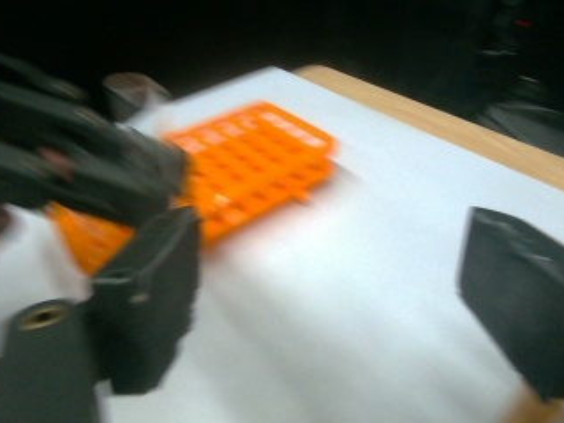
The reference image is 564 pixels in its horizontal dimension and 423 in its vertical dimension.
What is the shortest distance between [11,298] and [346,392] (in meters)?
0.26

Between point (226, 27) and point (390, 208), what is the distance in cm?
111.1

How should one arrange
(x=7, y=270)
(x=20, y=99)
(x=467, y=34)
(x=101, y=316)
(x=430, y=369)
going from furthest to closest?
(x=467, y=34) > (x=7, y=270) > (x=430, y=369) > (x=20, y=99) > (x=101, y=316)

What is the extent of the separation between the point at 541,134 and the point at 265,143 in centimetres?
168.5

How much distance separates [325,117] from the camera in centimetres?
49.6

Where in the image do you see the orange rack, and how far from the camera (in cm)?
(254, 166), 33.7 cm

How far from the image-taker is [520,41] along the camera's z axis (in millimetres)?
1694

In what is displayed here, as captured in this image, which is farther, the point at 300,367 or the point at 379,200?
the point at 379,200

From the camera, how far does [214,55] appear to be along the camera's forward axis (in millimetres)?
1254

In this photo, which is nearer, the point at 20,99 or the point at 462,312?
the point at 20,99

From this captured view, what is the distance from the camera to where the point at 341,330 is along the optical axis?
0.870 ft

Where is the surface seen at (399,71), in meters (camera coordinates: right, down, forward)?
(0.469, -0.560, 1.512)

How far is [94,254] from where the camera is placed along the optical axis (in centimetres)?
26.5

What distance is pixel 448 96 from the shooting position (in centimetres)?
150.4

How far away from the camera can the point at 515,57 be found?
1.71 metres

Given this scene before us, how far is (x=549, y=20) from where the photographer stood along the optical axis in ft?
5.38

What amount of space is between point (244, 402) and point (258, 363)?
1.00 inches

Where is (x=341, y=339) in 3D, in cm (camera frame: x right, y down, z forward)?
(4.1, 8.7, 26.1)
